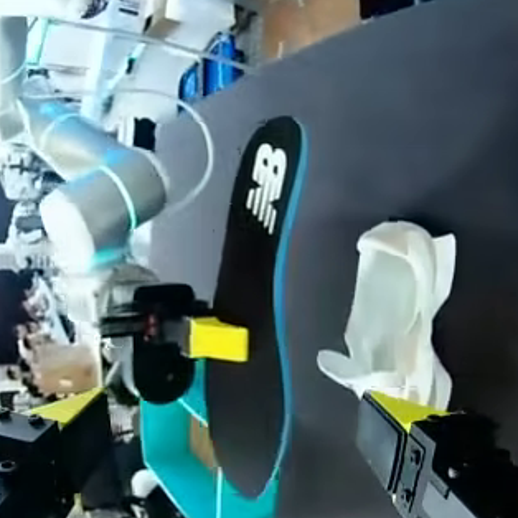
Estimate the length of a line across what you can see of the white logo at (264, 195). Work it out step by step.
Physical size: about 4.2 cm
Opposite edges: (259, 221), (273, 150)
Size in the image = sqrt((273 - 259)^2 + (221 - 150)^2) = 72 px
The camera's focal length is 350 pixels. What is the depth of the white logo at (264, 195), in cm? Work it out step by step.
Depth = focal length * physical size / size in the image = 350 * 4.2 / 72 = 20.4 cm
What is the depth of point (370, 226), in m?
0.45
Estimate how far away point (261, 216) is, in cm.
19.5
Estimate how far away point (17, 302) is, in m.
5.50
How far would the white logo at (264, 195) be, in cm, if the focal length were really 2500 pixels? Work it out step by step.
Depth = focal length * physical size / size in the image = 2500 * 4.2 / 72 = 145.8 cm
